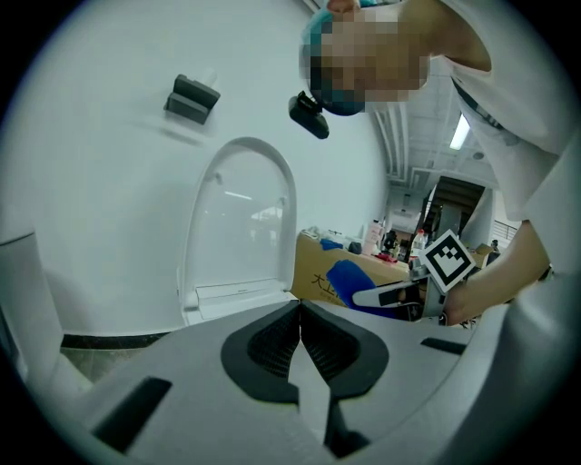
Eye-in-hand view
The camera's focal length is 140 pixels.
**Next, the distance between the spot at pixel x=192, y=229 and the spot at pixel x=292, y=260. In inches, please.**
about 14.5 in

**what depth is the spot at pixel x=192, y=229 at
In inches, please.**
about 12.0 in

**Estimate the camera's range to the spot at pixel x=305, y=201. In inches, please.**
about 36.4 in

**How much farther from the viewer is the spot at pixel x=405, y=202 than the spot at pixel x=292, y=260 (inches)?**
about 117.3 in

**depth of the spot at pixel x=252, y=179
In inches, please.**
about 17.2 in

**How far back from the lens is the spot at pixel x=285, y=360 (inches)?**
about 3.2 in

